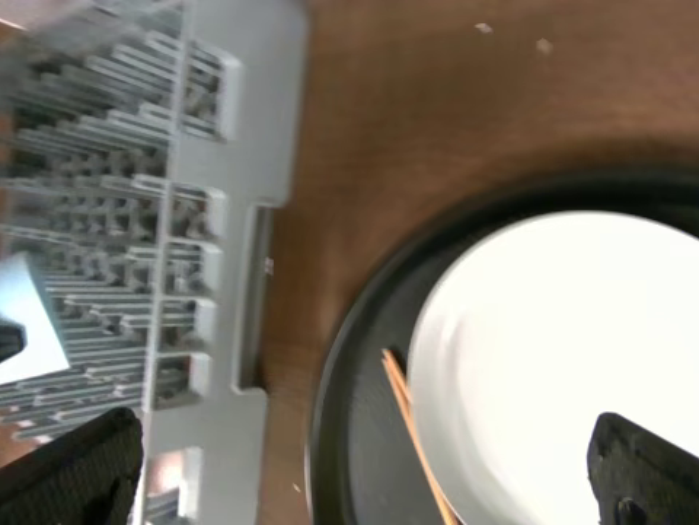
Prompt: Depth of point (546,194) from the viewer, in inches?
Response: 9.7 in

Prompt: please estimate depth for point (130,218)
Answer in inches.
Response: 20.8 in

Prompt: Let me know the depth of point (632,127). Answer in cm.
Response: 23.5 cm

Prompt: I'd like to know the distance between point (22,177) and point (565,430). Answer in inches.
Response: 28.3 in

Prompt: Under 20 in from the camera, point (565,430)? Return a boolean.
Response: true

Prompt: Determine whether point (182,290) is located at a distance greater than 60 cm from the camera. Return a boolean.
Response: false

